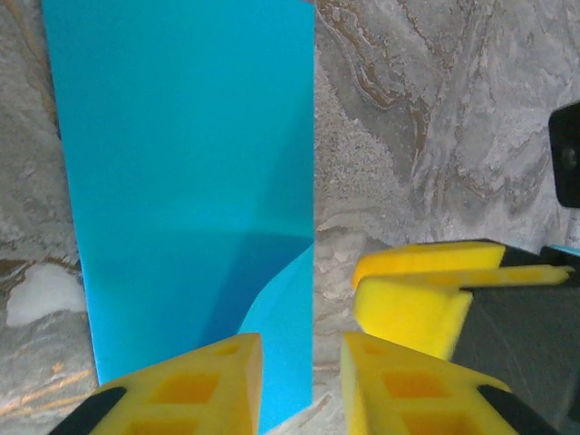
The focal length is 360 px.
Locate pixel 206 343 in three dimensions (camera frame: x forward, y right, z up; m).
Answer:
(0.141, -0.035, -0.050)

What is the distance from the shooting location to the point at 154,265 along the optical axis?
0.122 metres

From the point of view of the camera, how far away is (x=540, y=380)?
0.096 meters

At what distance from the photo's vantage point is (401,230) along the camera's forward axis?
21.9 centimetres

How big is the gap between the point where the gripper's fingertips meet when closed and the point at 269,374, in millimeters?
85

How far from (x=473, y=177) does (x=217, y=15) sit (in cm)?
22.5

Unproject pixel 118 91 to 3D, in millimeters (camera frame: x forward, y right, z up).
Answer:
(107, -53, 38)

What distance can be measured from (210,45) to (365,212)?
113mm

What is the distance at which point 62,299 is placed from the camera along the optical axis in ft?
0.351

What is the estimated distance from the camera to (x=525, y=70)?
0.301 m

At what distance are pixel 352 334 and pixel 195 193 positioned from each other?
7.5 centimetres

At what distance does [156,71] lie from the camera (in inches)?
4.44

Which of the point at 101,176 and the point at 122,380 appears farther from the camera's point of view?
the point at 101,176

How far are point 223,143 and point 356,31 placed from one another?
0.089 metres

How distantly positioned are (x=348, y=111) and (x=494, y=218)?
0.211 meters

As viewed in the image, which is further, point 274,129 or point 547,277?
point 274,129

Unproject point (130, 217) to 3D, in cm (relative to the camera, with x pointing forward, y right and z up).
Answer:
(11.5, -5.3, 0.0)

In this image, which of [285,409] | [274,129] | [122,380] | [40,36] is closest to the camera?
[122,380]

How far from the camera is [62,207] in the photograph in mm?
103

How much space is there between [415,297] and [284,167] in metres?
0.076

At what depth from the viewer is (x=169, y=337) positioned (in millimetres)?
131

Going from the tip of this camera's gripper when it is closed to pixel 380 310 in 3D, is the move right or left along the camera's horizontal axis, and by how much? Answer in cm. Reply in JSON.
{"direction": "right", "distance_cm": 2.7}

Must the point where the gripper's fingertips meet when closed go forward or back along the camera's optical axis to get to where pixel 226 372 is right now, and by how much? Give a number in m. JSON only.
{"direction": "back", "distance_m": 0.024}

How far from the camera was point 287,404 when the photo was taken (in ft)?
0.585

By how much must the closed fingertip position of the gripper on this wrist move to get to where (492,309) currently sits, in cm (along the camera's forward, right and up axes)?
(0.4, 5.3, 1.0)

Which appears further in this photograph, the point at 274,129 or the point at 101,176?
the point at 274,129

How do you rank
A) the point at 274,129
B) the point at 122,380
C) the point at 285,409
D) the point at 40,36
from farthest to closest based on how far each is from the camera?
the point at 285,409 > the point at 274,129 > the point at 40,36 > the point at 122,380
